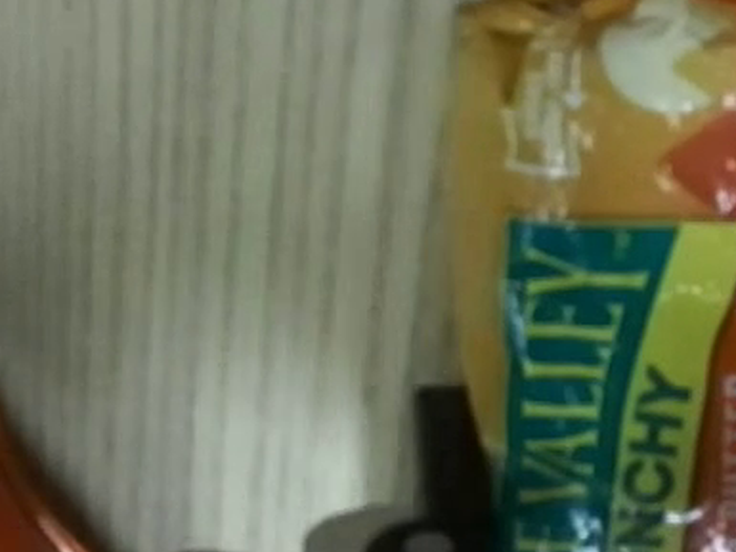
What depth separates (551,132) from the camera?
0.451 feet

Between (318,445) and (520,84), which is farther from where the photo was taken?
(318,445)

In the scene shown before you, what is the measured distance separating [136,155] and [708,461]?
0.246 ft

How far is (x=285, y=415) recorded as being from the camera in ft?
0.593

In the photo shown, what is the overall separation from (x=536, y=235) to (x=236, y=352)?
0.052 m

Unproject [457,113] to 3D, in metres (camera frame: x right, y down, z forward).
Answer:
(0.010, -0.017, 0.151)

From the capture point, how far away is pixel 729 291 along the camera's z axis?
140 millimetres

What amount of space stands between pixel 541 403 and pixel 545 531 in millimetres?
14

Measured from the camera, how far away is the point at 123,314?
0.570 feet

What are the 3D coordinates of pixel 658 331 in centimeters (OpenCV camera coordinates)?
(2.9, 0.6, 14.1)

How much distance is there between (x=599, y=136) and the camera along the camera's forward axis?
136 millimetres

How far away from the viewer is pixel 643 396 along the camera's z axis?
0.143 metres

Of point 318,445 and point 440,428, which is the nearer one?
point 440,428

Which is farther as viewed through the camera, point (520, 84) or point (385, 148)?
point (385, 148)

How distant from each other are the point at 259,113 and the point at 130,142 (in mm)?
16

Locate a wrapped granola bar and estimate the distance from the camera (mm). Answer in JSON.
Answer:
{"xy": [656, 151], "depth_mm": 136}

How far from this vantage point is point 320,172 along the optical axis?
171mm

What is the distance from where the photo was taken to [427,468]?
148 mm
